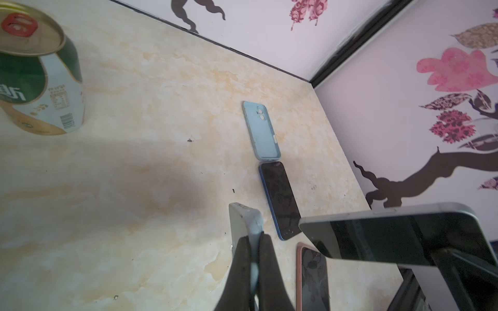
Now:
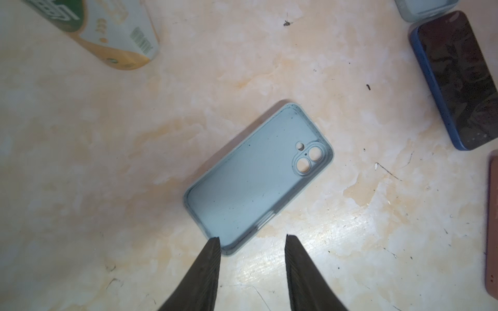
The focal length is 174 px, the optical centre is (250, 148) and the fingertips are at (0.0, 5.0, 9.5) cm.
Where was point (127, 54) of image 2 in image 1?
[47, 125]
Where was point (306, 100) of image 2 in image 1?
[191, 190]
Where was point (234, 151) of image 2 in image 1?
[117, 222]
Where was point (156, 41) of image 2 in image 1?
[80, 122]
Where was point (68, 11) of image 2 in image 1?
[20, 95]
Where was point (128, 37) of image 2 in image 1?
[58, 117]
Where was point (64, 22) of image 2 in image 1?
[9, 97]
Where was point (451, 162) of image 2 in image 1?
[277, 248]
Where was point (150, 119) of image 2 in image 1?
[36, 179]
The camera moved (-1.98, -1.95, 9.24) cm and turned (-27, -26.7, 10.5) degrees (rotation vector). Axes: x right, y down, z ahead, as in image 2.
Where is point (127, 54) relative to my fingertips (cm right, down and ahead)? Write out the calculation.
Same point in image 1: (47, 125)
Lens distortion: small
With the camera's turn undone = (47, 125) rotated by (27, 26.7, -10.5) degrees = (159, 78)
Shift in x = 159 - 127 = 32 px
Pixels from centre = 159 - 250 = -91 px
Depth = (focal length * move right - pixels from centre * move ahead) / shift = (174 * (-1.98) - (-91) * 9.24) / 32 = (-344.52 - (-840.84)) / 32 = 496.32 / 32 = 15.5 cm
Right of the camera ~ -11.0 cm
Down from the camera ~ -7.9 cm
From the fingertips = (right, down, depth) - fingertips = (-11.0, -7.9, 15.5) - (0.0, 5.0, 9.5) = (-11.0, -12.9, 6.0) cm
If I closed now, would that point be between the fingertips? no
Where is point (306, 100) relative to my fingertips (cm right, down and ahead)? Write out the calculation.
Same point in image 1: (191, 190)
Lens distortion: small
With the camera's turn undone = (191, 190) rotated by (27, 26.7, -10.5) degrees = (276, 108)
Shift in x = 276 - 306 = -30 px
Pixels from centre = 276 - 250 = 26 px
Depth = (focal length * move right - pixels from centre * move ahead) / shift = (174 * (-1.98) - 26 * 9.24) / (-30) = (-344.52 - 240.24) / (-30) = -584.76 / (-30) = 19.5 cm
Right of the camera ~ 6.2 cm
Down from the camera ~ -5.1 cm
From the fingertips = (right, down, depth) - fingertips = (6.2, -5.1, 19.5) - (0.0, 5.0, 9.5) = (6.2, -10.1, 10.0) cm
If I closed now, would that point be between the fingertips? no
